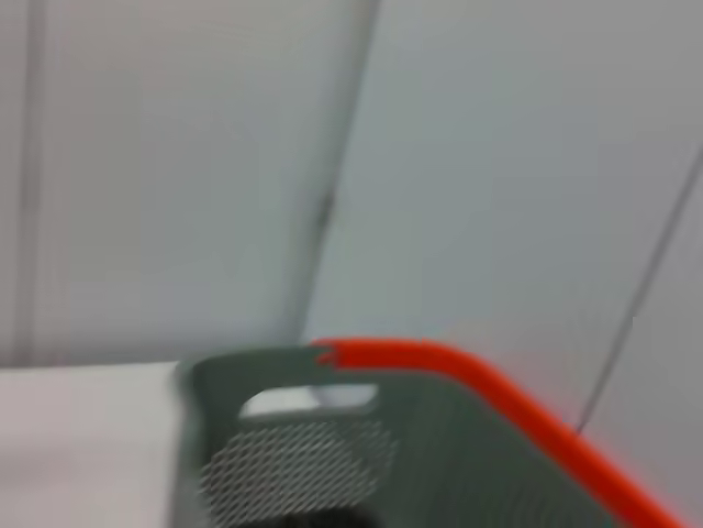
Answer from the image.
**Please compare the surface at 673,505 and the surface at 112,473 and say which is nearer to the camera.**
The surface at 673,505

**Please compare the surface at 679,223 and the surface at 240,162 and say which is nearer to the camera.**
The surface at 679,223

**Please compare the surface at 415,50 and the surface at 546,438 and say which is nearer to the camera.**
The surface at 546,438

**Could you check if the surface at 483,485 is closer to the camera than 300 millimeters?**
No

